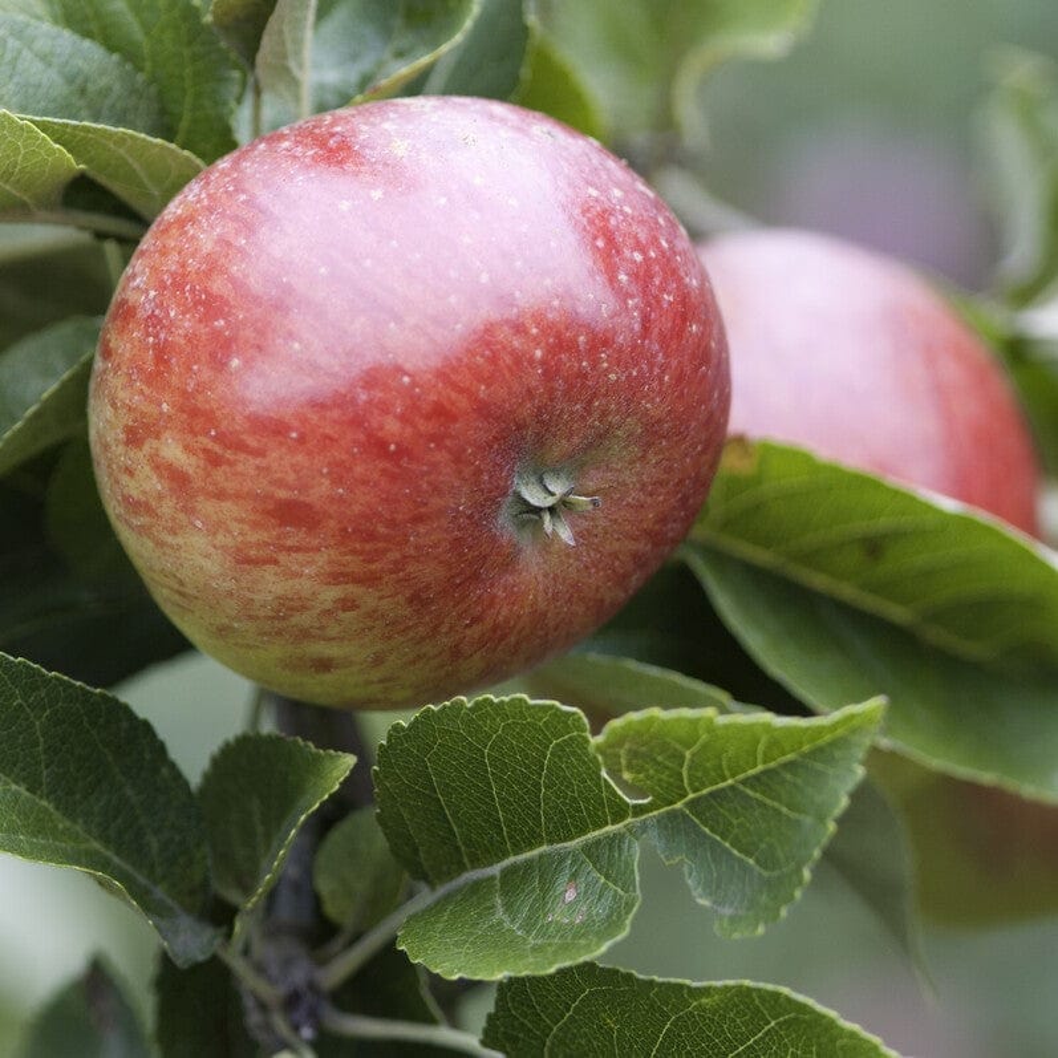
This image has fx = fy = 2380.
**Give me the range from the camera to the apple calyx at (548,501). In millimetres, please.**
272 millimetres

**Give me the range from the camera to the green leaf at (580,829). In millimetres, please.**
279 millimetres

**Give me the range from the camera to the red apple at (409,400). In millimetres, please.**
259 millimetres

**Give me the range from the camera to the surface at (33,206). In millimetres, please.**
291 millimetres

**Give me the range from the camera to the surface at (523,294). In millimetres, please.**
263 millimetres

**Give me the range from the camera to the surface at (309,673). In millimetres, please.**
275 millimetres

